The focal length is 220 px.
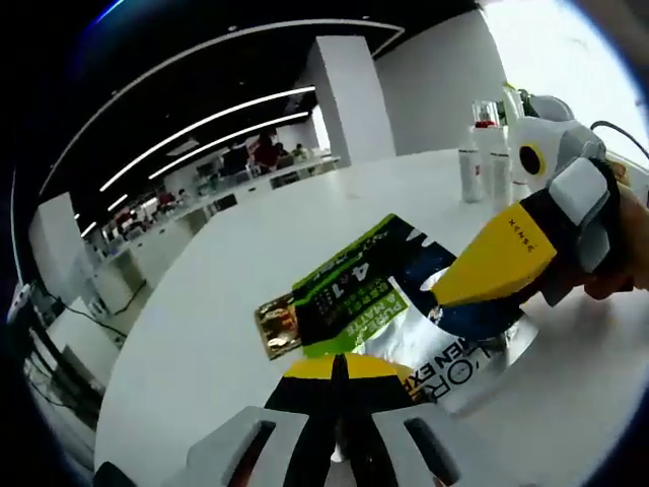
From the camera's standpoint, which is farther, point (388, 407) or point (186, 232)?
point (186, 232)

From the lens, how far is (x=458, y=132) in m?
2.031

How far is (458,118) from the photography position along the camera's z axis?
6.282ft

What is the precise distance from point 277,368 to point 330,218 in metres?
0.267

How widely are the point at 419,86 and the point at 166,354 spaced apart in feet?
11.312

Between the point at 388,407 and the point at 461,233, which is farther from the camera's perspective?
the point at 461,233

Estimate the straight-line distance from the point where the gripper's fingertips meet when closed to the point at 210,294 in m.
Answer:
0.166

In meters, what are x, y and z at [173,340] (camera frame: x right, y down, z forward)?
(-0.155, 0.083, 0.152)

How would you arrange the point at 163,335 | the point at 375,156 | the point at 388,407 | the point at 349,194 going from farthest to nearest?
the point at 375,156 > the point at 349,194 > the point at 163,335 > the point at 388,407

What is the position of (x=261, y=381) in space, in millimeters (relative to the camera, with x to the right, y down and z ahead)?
(-45, 77, 109)

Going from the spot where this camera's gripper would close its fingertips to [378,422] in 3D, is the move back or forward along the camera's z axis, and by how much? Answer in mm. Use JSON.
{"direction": "back", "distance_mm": 73}

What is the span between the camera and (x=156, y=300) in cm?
23.1

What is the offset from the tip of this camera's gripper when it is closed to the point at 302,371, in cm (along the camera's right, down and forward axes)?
(-1.1, 0.1, -4.0)

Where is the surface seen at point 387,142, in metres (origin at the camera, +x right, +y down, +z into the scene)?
(0.687, -1.441, 2.440)

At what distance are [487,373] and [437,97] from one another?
3.136 m

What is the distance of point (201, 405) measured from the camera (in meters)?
0.093

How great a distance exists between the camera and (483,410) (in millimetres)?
62

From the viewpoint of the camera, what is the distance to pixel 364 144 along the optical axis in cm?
239.4

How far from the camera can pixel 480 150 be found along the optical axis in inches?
9.32

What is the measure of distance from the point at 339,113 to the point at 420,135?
1.303 meters

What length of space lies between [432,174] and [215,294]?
0.552 m

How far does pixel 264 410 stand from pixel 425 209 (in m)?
0.320

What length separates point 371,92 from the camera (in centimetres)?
212.0

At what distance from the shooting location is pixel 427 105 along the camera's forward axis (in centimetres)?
222.4

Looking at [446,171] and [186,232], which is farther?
[186,232]

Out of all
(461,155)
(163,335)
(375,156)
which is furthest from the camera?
(375,156)

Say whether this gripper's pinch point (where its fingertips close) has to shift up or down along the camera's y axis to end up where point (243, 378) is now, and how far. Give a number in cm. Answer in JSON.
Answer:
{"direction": "down", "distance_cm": 2.9}
